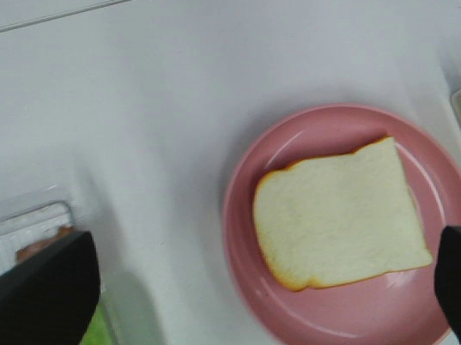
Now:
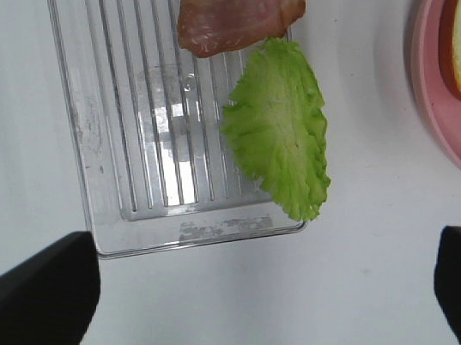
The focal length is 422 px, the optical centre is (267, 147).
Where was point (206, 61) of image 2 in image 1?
hidden
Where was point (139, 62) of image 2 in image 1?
out of view
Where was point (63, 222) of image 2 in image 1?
out of view
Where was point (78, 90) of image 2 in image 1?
out of view
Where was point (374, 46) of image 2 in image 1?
[204, 257]
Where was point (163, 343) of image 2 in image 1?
out of view
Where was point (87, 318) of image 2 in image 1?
on the gripper
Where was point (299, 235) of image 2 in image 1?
out of view
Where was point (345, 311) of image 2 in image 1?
out of view
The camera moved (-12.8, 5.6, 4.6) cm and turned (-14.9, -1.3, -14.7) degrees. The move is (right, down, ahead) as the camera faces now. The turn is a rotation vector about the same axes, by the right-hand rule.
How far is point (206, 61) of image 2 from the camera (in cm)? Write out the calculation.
In image 1: hidden, so can't triangulate
Depth by eye ≈ 29.3 cm
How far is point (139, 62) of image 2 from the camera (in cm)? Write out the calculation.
In image 1: out of view, so can't triangulate
Depth by eye ≈ 28.9 cm
